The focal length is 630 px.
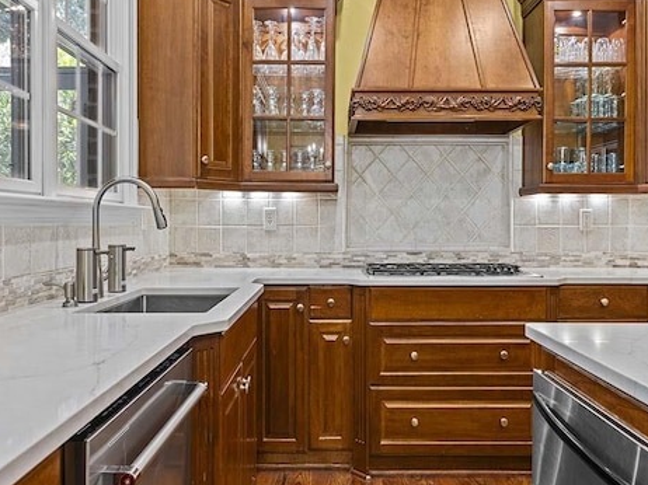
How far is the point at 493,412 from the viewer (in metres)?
2.99

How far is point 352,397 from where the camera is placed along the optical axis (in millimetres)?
3051

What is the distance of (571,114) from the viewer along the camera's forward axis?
3.41m

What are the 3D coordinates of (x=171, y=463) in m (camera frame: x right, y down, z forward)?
(-0.34, 0.49, 1.42)

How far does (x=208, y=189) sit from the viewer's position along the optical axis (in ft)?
10.8

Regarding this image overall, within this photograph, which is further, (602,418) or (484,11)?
(484,11)

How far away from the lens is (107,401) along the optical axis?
1.01 metres

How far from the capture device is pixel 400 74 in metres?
3.08

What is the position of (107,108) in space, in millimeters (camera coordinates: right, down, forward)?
(-1006, -622, 2949)

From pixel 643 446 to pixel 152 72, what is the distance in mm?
2802

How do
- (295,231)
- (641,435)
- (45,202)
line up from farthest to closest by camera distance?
1. (295,231)
2. (45,202)
3. (641,435)

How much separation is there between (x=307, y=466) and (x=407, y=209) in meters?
1.53

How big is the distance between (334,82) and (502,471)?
7.06 ft

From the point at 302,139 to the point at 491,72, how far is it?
103 centimetres

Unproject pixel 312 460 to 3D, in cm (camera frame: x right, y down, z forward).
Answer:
(-6, 106, 308)

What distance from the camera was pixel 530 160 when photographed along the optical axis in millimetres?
3516

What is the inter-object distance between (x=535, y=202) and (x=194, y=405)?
2701mm

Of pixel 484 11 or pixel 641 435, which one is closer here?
pixel 641 435

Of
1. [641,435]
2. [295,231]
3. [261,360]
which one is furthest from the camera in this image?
[295,231]

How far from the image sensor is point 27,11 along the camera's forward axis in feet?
6.98

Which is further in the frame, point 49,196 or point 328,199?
point 328,199

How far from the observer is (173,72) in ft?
10.2

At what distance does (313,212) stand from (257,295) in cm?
120
